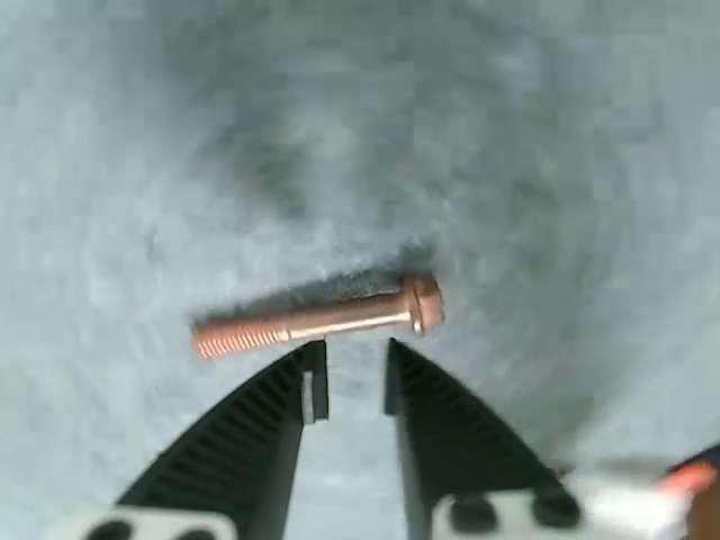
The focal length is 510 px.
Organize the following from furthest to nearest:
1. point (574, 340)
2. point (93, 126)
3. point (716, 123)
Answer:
point (574, 340), point (716, 123), point (93, 126)

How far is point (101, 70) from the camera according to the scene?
11.2cm

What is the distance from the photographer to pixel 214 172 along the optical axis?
0.13 m

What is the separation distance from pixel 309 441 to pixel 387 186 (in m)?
0.11

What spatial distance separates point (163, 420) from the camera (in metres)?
0.18

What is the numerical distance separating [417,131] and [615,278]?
0.291 feet

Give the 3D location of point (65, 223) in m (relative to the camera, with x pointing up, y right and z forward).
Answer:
(0.012, -0.075, 0.131)

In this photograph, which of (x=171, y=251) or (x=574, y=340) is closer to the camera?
(x=171, y=251)

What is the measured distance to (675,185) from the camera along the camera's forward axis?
0.491 feet

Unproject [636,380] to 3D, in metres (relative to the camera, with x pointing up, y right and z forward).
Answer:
(-0.043, 0.110, 0.201)

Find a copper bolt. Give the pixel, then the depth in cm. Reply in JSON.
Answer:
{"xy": [320, 317], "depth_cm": 15.3}

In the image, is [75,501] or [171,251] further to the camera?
[75,501]

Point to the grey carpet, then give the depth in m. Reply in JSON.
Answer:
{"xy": [540, 135], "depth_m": 0.134}

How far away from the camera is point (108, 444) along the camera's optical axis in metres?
0.18

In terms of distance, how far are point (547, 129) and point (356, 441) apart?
13.2cm

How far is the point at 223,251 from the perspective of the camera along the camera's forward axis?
0.465 feet

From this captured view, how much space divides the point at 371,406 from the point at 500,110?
0.11 m

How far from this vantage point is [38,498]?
0.19 metres

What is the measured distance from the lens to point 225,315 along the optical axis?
15.4cm
